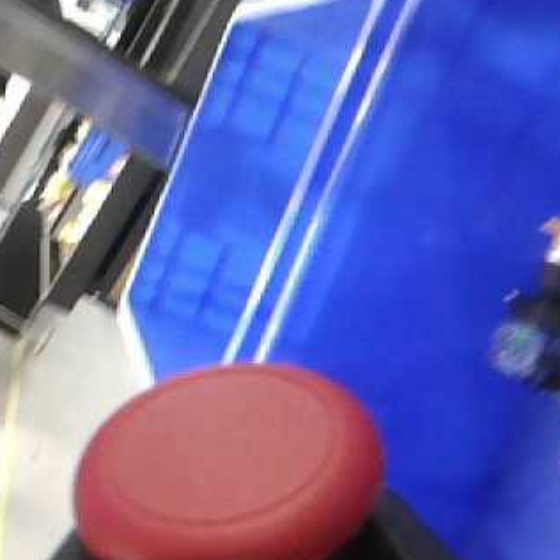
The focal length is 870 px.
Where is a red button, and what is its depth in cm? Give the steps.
Pixel: (234, 474)
Edges: (77, 485), (382, 475)
Size in the image = √((382 − 77)² + (485 − 475)²) = 305 px
Physical size ≈ 3.3 cm
Distance = focal length × physical size ÷ size in the image = 870 × 3.3 ÷ 305 = 9.4 cm
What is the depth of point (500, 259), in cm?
46.5
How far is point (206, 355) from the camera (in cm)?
83.9
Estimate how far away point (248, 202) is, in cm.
91.3
